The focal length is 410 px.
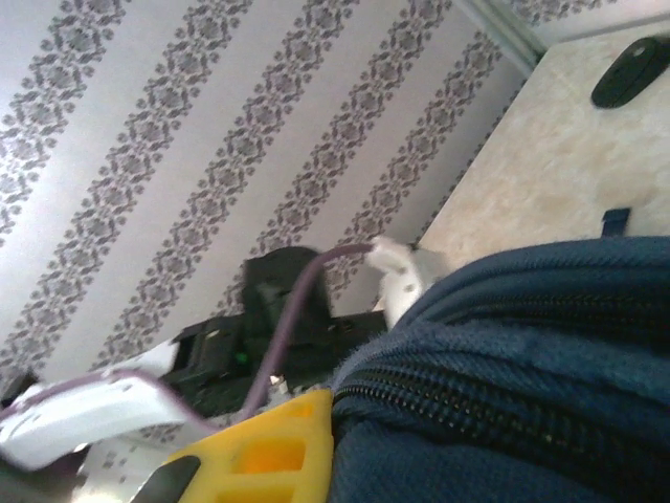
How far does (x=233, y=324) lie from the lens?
36.2 cm

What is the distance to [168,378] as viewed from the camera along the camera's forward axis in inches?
13.67

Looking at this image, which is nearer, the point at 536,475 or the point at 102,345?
the point at 536,475

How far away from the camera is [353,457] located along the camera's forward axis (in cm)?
6.3

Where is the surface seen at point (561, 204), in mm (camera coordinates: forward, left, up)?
(515, -285, 64)

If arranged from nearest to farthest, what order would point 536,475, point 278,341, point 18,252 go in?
1. point 536,475
2. point 278,341
3. point 18,252

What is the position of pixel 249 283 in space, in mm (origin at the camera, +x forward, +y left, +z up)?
(309, 64, -21)

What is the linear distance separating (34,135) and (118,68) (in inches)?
6.22

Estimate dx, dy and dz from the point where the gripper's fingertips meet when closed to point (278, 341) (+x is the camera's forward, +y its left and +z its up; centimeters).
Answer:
(22.2, 4.4, -3.0)

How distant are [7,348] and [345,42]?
759mm

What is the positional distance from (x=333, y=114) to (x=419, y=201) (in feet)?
0.768

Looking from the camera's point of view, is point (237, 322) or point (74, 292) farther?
point (74, 292)

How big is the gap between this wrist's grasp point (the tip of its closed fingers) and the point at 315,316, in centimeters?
22.5

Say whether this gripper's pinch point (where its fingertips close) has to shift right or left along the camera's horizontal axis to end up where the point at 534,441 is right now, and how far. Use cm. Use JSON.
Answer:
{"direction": "right", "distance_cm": 2.6}

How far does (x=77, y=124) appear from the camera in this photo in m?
0.606

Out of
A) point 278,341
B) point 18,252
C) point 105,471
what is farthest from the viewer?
point 18,252

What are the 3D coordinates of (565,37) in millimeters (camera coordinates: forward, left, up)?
(664, -376, 357)

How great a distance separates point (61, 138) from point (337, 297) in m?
0.528

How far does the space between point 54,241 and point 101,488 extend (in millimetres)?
403

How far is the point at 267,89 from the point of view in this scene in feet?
2.177

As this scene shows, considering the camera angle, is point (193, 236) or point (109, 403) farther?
point (193, 236)

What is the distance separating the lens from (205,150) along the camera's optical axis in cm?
66.8

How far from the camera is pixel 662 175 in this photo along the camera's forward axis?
424 mm

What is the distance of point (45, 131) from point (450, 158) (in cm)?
67.3

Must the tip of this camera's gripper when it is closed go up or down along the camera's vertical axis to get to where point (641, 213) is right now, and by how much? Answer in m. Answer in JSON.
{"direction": "up", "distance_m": 0.080}

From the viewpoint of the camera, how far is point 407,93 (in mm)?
727

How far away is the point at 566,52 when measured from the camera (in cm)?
64.8
